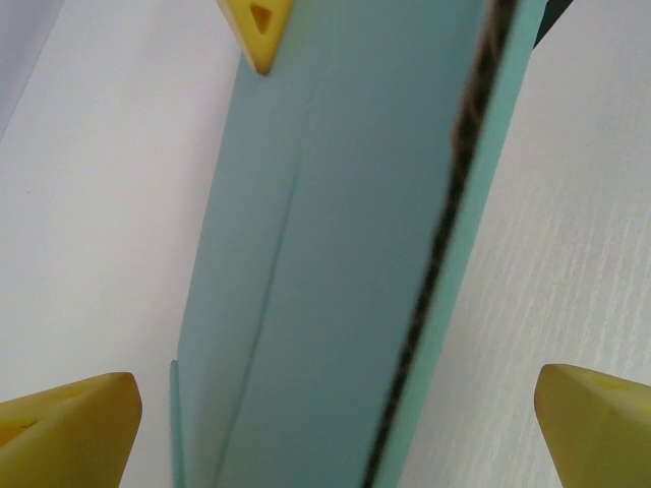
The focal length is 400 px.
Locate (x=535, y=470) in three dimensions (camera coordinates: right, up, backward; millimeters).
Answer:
(88, -93, -163)

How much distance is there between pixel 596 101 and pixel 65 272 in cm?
35.8

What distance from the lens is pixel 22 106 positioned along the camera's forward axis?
1.265 feet

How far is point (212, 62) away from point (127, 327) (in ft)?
0.658

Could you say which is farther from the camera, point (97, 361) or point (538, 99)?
point (97, 361)

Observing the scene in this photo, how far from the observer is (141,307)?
0.869ft

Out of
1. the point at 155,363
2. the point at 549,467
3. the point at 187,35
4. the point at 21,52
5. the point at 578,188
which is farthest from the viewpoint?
the point at 21,52

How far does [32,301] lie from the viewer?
0.309 m

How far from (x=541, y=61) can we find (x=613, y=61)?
0.031 metres

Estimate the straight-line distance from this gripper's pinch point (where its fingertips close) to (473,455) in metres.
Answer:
0.117

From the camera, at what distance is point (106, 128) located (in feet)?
1.072

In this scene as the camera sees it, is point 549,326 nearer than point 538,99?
Yes

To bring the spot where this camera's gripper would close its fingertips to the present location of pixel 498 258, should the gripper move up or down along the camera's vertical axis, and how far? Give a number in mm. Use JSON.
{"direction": "up", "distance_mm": 28}

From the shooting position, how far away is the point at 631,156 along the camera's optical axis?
17.7 centimetres

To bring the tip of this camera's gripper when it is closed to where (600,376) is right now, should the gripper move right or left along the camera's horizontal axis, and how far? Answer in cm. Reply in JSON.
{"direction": "right", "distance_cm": 5.6}

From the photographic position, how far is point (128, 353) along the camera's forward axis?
10.23 inches

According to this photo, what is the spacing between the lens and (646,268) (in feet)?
0.543

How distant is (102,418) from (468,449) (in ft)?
0.503

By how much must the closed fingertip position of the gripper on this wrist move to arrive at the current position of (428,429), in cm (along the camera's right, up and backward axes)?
(4.7, -5.0, -8.8)

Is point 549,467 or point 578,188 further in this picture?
point 578,188

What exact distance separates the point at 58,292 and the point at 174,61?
7.88 inches

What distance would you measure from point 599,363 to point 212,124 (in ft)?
0.863

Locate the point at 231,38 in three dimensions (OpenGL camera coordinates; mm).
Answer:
(-68, 154, -296)

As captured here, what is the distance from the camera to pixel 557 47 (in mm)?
202

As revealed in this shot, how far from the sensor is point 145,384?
0.815 ft

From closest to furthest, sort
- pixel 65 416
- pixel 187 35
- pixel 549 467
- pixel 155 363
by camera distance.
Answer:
1. pixel 65 416
2. pixel 549 467
3. pixel 155 363
4. pixel 187 35

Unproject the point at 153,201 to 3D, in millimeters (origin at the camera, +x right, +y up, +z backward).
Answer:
(-121, 30, -285)
